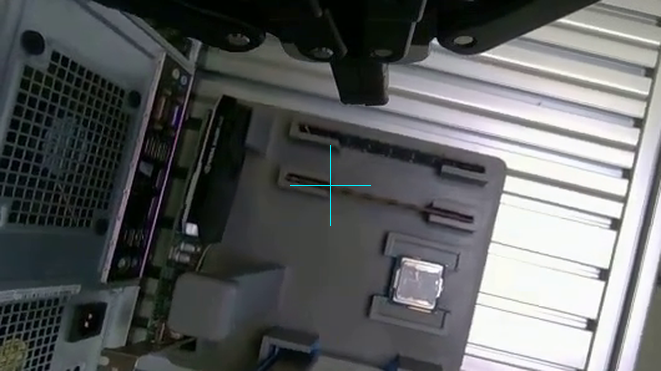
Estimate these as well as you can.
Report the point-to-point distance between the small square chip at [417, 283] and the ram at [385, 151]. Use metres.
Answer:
About 0.100 m
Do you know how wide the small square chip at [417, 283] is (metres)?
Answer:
About 0.036 m
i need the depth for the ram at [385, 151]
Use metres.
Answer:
About 0.363 m
